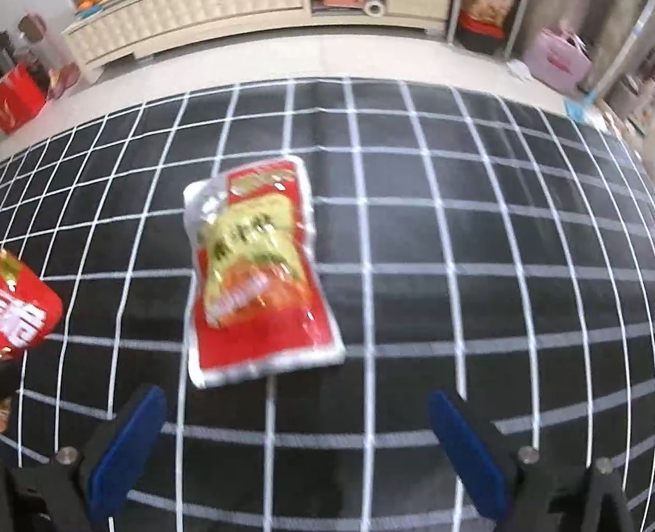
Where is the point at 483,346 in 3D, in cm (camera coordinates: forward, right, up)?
(16.1, 8.9, -4.3)

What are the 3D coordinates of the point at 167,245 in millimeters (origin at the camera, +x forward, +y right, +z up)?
(190, -104, 15)

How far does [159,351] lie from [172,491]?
0.272ft

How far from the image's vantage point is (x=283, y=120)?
23.6cm

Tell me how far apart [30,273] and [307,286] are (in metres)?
0.145

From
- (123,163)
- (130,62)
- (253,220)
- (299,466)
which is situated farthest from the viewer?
(130,62)

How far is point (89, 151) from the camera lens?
0.790 feet

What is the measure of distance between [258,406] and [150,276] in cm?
10.6

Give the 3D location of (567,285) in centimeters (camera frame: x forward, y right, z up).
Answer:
(17.5, 16.7, -0.9)

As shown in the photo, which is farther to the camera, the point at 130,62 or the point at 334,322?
the point at 130,62

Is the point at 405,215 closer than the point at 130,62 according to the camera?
Yes

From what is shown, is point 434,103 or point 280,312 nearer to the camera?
point 280,312

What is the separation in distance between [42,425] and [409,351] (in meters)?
0.253

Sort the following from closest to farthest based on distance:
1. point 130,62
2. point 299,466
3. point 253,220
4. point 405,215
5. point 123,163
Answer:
point 299,466 → point 253,220 → point 405,215 → point 123,163 → point 130,62

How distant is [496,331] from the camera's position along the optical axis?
16.5 cm

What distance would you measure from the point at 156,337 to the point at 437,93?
0.300 m

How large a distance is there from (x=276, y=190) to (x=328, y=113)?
0.098m

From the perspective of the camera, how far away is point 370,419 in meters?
0.147

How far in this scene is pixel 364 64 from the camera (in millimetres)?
1002

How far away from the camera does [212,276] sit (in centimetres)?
16.4

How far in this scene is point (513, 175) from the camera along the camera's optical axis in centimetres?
21.3

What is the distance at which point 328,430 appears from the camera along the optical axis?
0.144m

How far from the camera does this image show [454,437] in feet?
0.270
